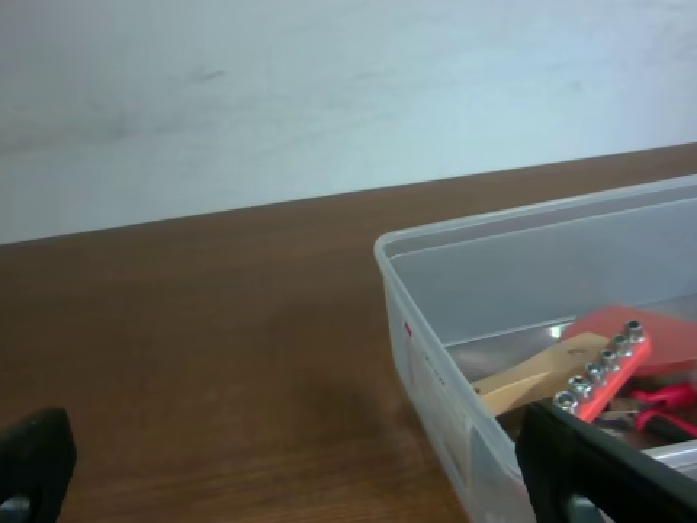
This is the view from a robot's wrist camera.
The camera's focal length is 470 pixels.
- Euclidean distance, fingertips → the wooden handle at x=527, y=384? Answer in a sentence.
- The straight-line distance between the gripper tips and the wooden handle at x=527, y=384 is 24.0 centimetres.
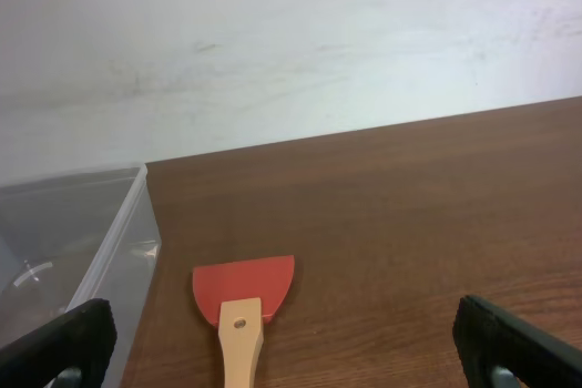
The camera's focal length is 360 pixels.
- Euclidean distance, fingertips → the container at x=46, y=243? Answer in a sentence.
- The straight-line distance between the gripper tips and the container at x=46, y=243 is 41.5 centimetres.
